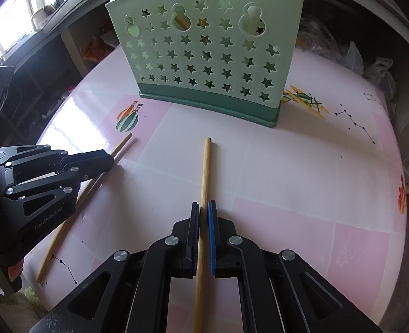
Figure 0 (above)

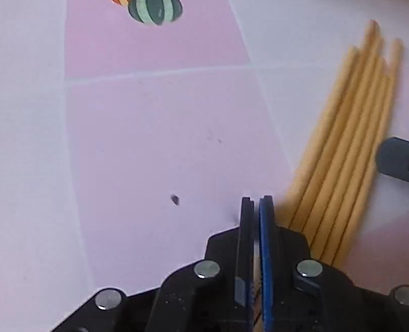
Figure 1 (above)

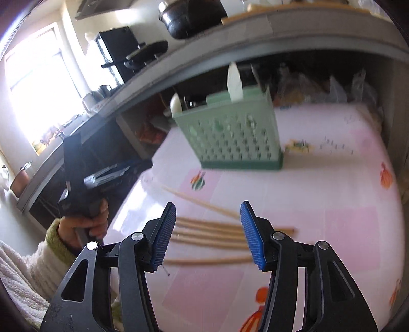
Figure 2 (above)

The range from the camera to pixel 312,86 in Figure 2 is 39.1 cm.
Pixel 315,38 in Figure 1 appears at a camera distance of 18.0 cm.
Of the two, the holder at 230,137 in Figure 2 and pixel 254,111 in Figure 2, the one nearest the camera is pixel 254,111 in Figure 2.
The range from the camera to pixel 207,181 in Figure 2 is 33.9 cm.
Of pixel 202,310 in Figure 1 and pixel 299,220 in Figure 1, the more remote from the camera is pixel 299,220 in Figure 1.
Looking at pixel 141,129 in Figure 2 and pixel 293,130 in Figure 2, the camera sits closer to pixel 293,130 in Figure 2.
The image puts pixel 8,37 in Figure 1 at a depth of 12.7 cm.
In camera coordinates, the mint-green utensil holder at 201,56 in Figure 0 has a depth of 12.6 cm.
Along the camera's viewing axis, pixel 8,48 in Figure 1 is 12.5 cm out.
